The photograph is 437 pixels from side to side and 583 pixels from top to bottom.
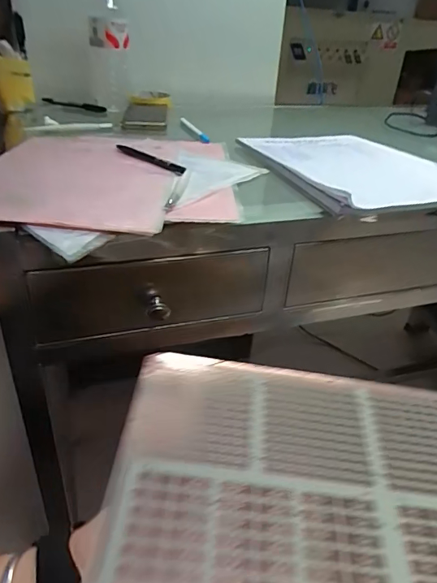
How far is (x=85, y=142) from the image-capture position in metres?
0.629

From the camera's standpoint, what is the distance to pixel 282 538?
0.302 meters

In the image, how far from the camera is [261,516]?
0.312 m

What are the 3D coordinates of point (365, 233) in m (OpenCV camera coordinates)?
(0.170, -0.067, 0.523)

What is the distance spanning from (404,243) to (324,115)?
65.6cm

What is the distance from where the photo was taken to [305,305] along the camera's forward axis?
22.27 inches

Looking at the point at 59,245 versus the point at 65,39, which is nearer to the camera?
the point at 59,245

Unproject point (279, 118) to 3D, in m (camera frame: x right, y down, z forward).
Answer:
(0.143, -0.404, 1.057)

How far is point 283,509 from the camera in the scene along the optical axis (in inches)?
12.49

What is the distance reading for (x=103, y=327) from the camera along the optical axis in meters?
0.485

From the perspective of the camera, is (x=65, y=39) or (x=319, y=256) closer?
(x=319, y=256)

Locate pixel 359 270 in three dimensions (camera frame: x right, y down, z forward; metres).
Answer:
(0.169, -0.025, 0.543)

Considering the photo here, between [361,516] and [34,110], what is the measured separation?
0.772 meters

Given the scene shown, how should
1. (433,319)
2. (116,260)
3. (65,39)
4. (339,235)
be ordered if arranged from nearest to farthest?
(116,260) < (339,235) < (65,39) < (433,319)

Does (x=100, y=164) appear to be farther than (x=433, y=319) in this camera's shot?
No

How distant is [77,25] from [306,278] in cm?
58.0

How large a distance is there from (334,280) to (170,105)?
1.685 feet

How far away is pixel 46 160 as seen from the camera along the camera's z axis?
55.2 cm

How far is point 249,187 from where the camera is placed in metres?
0.541

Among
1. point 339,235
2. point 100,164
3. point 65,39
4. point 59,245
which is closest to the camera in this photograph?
point 59,245

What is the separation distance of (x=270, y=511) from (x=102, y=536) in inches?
4.48

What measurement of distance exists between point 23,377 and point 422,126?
931mm

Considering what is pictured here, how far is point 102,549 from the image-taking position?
11.38 inches
